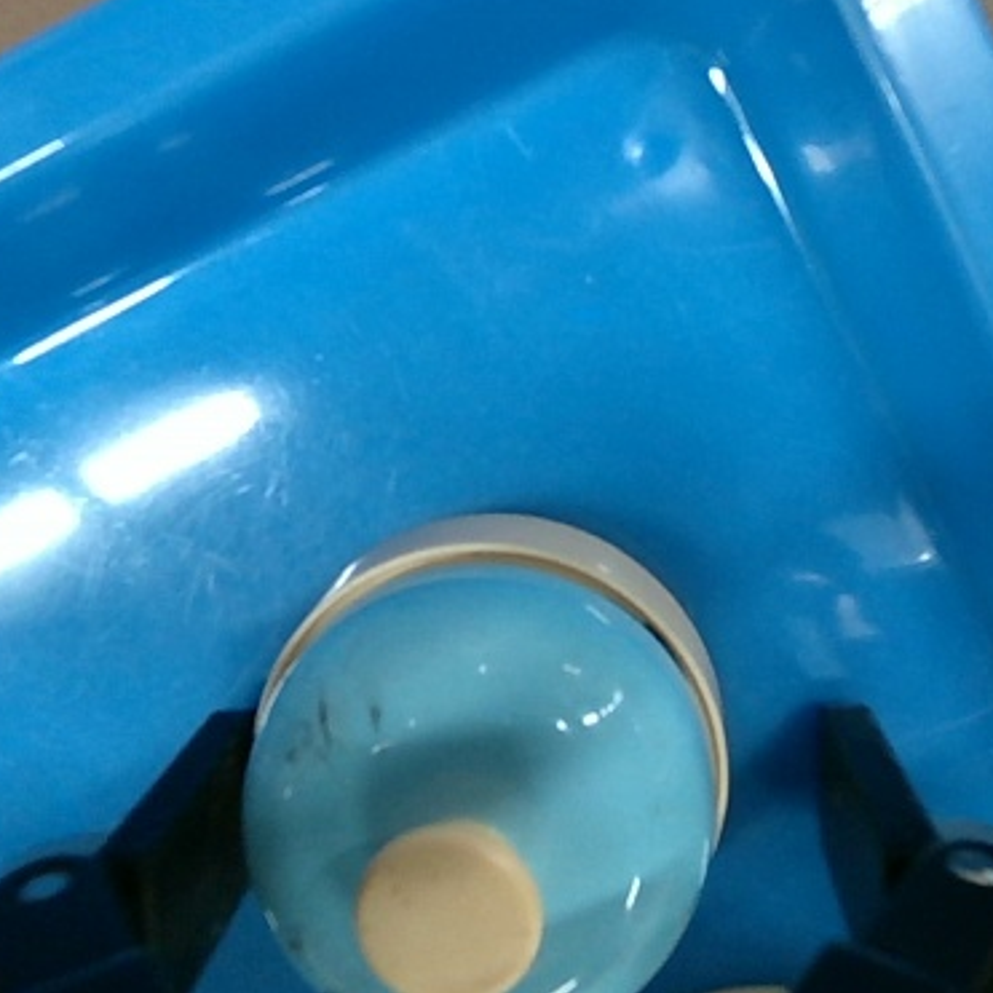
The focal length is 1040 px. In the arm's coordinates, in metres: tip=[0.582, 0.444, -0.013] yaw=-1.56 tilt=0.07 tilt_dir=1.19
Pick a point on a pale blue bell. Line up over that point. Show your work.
Pale blue bell: at (491, 782)
Going straight down, the gripper lands at: (539, 734)
Gap right in the image: about 0.000 m
Gap up in the image: about 0.016 m (as if seen from straight overhead; perspective puts the point's pixel below the landing spot)
Image right, in the arm's axes = (cos(yaw), sin(yaw)) = (cos(-1.56), sin(-1.56)) = (0.011, -1.000)
Image up, in the arm's axes = (-sin(yaw), cos(yaw)) = (1.000, 0.011)
Move = gap right * image right + gap up * image up = 0.000 * (0.011, -1.000) + 0.016 * (1.000, 0.011) = (0.016, 0.000) m
Target = tip + move = (0.582, 0.444) + (0.016, 0.000) = (0.598, 0.444) m
Length of the move = sqrt(0.016^2 + 0.000^2) = 0.016 m
Lined up before moving (within 0.02 m)? 0.016 < 0.02, so yes
